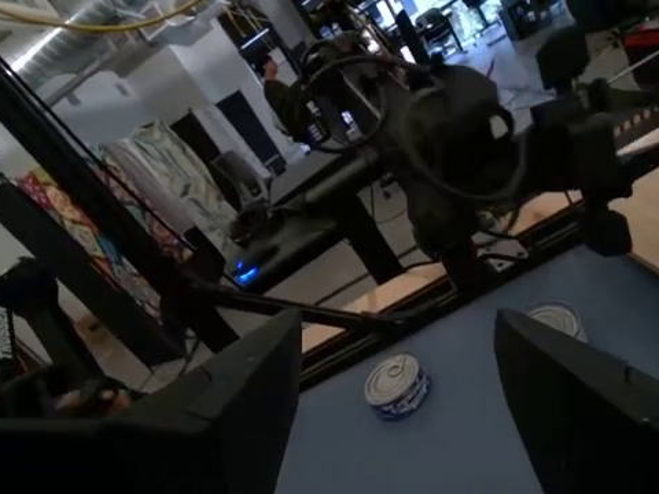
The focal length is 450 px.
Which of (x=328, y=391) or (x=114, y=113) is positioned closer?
(x=328, y=391)

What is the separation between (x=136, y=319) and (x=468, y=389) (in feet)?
9.300

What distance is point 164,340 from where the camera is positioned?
3.021 m

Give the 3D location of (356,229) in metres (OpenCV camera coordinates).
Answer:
(0.071, -0.044, 1.142)

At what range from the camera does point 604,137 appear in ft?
0.986

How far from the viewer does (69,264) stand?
2.794 m

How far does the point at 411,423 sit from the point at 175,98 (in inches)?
180.65

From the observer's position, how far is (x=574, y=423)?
0.230 ft

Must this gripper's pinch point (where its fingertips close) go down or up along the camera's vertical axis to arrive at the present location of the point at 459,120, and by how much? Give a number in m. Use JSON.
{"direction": "up", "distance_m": 0.117}

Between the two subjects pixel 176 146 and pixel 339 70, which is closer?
pixel 339 70

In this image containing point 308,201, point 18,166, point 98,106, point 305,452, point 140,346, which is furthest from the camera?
point 98,106

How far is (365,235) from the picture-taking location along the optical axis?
1144 mm

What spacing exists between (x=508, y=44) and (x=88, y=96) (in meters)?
4.004

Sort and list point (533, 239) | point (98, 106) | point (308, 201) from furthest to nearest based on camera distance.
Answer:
point (98, 106)
point (308, 201)
point (533, 239)

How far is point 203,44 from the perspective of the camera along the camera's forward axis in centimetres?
443.0

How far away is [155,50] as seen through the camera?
4353mm

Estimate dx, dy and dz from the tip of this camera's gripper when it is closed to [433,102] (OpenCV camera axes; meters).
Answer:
(0.066, -0.135, 0.244)

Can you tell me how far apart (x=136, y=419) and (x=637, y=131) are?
0.401 m

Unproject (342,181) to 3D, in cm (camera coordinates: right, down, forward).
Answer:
(3.4, -15.9, 109.2)

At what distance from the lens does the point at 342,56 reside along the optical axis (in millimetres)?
519

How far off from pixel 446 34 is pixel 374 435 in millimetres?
4536

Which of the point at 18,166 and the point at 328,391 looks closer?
the point at 328,391

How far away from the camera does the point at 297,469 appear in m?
0.558

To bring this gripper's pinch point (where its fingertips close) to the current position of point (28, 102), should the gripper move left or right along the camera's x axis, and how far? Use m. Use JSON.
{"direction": "left", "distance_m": 0.363}

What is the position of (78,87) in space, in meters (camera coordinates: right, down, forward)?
(-2.233, -1.432, 4.122)

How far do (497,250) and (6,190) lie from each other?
2861mm

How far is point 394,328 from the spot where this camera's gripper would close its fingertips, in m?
0.563
